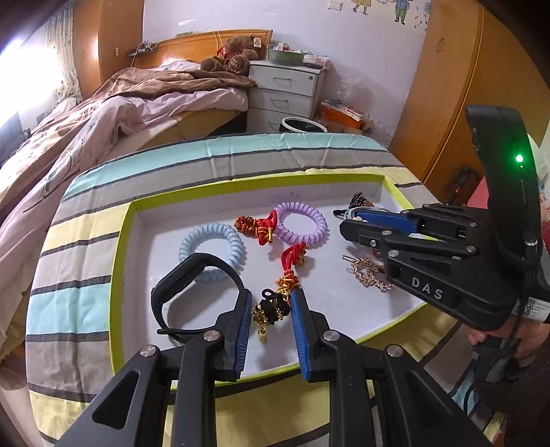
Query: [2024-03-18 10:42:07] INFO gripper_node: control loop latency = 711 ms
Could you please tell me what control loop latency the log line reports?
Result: The log line reports a control loop latency of 711 ms.
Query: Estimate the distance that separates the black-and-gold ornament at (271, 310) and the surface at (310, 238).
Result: 84 mm.
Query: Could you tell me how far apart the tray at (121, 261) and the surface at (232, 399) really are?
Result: 124 mm.
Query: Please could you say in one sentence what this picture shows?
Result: A black gripper is positioned over a tray of hair accessories and small ornaments in a bedroom, while a second black device is held by hand at the right.
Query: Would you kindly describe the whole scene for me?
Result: A white tray with a lime-green rim sits on a striped cloth, holding coiled hair ties, a black band and some small red and gold ornaments. A black gripper reaches in from the bottom, and a hand holds another black device on the right. Behind them are an unmade bed, a grey set of drawers with a teddy bear near it, and wooden furniture.
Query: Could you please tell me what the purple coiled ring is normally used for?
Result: Tying up hair.
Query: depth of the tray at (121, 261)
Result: 128 mm.
